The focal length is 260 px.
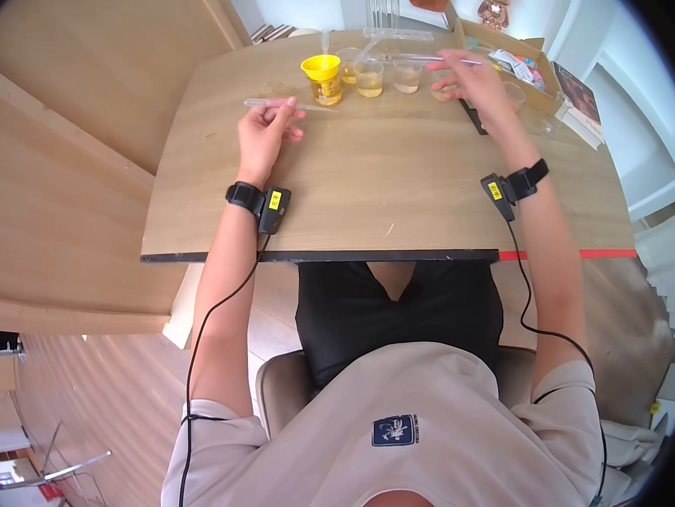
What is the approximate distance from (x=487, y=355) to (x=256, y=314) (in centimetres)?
93.4

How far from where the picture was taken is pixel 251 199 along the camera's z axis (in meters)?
0.35

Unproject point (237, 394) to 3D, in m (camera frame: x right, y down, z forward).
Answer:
(-0.123, 0.178, 0.277)

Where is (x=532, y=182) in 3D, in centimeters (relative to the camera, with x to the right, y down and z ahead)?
(25.3, -9.0, 25.7)

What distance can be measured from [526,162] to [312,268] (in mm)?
494

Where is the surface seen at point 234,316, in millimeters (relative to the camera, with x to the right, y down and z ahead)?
(-138, 85, 326)

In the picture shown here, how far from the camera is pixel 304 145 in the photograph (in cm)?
42.9

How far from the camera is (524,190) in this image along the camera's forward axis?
0.880 feet

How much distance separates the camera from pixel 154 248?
41.3 centimetres

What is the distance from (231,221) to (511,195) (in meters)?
0.40

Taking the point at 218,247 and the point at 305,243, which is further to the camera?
the point at 305,243

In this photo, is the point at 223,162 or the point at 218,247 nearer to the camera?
the point at 218,247

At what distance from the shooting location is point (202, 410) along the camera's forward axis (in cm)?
22.3

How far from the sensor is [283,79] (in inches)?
18.34

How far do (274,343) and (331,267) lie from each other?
26.19 inches

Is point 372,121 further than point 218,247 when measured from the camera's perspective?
Yes

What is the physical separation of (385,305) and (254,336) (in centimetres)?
74.7

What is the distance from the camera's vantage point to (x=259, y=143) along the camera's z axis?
342 mm

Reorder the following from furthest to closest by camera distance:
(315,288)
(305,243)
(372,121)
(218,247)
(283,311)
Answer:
(283,311), (315,288), (372,121), (305,243), (218,247)

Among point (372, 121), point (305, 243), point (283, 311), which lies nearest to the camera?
point (305, 243)

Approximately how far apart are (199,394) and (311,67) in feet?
1.68

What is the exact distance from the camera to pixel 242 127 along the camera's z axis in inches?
13.31

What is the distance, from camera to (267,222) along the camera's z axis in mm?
364
